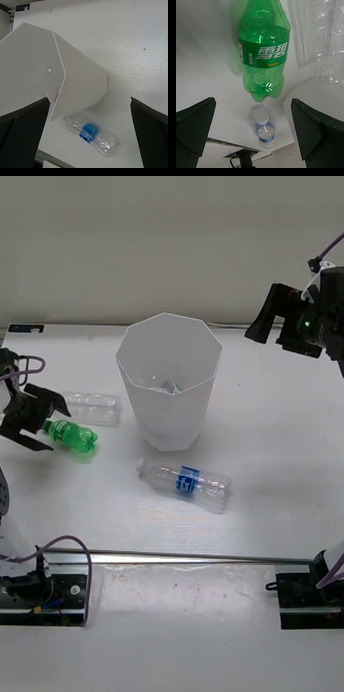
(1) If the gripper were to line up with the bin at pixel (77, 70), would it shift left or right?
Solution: Left
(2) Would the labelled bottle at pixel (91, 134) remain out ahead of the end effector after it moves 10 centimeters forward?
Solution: Nope
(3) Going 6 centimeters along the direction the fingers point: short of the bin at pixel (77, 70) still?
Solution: Yep
